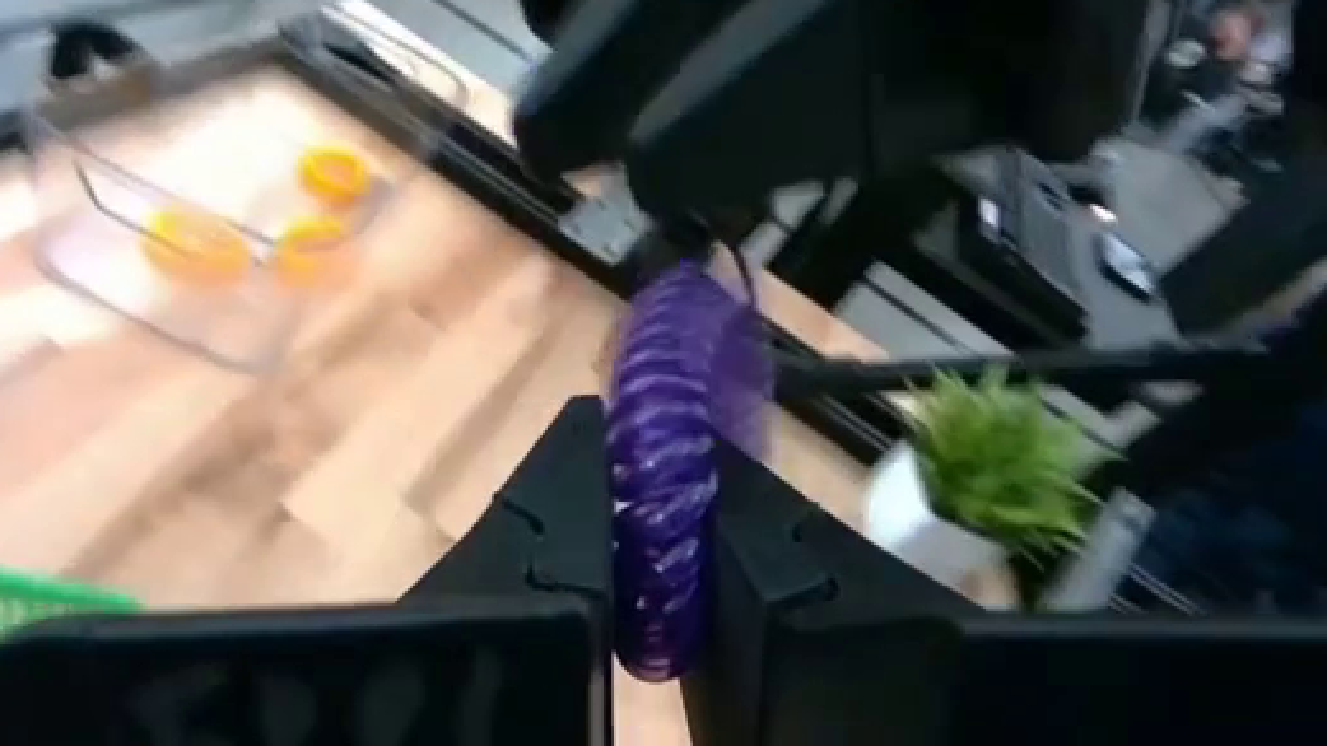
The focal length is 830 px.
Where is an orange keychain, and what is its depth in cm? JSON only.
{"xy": [197, 253], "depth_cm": 50.4}
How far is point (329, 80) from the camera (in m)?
0.68
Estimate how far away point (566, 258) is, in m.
0.67
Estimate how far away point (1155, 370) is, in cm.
53.7
